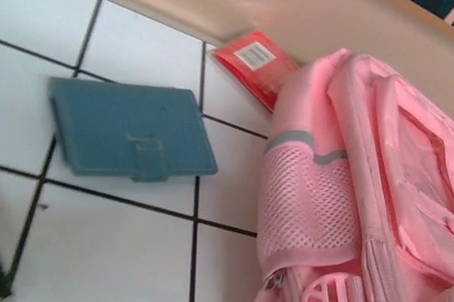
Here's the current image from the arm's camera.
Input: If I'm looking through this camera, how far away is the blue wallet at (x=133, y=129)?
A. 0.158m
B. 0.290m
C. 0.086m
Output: B. 0.290m
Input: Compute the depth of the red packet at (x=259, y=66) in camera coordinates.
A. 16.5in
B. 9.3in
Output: A. 16.5in
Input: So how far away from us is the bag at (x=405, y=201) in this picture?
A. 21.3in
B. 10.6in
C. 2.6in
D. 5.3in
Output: B. 10.6in
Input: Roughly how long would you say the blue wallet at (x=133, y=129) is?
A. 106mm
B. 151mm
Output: A. 106mm
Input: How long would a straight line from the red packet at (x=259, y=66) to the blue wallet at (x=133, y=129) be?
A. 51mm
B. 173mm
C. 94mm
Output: B. 173mm
